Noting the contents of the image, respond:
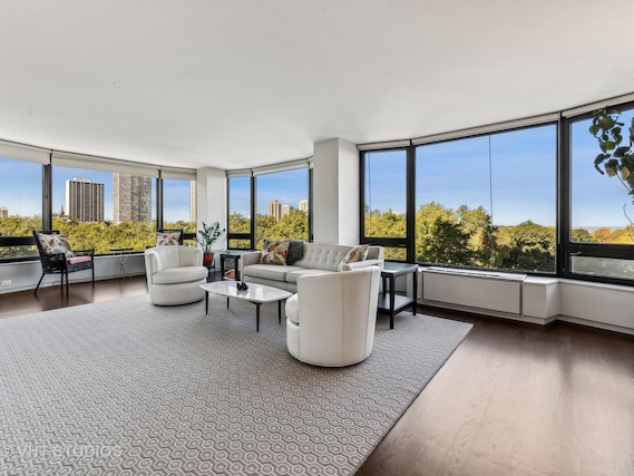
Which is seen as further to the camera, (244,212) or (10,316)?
(244,212)

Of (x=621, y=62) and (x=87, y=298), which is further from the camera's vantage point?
(x=87, y=298)

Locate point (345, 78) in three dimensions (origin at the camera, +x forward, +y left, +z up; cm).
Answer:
(301, -28, 151)

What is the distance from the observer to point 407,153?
17.1 ft

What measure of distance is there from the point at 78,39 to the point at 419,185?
4.41m

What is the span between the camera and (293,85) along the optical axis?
3.16 m

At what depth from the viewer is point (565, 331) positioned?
11.6 ft

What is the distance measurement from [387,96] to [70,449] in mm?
3762

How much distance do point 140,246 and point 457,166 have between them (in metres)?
6.71

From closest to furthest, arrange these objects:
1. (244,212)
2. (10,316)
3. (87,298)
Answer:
(10,316)
(87,298)
(244,212)

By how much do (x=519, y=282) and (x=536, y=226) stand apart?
84 cm

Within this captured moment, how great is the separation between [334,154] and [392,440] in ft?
13.7

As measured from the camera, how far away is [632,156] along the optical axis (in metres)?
2.92

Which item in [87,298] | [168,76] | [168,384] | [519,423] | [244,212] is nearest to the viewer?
[519,423]

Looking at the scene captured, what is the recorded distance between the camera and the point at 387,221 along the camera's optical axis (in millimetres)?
5415

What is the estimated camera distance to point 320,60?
2685 mm

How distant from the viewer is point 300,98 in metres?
3.50

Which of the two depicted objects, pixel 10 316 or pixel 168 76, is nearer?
pixel 168 76

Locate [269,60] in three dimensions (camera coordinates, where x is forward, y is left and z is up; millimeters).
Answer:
(2691, 402, 1493)

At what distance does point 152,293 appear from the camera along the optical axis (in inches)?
175

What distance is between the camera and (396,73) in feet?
9.53

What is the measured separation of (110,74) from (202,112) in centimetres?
111

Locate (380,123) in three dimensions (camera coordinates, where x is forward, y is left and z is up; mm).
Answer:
(4335, -868, 1564)
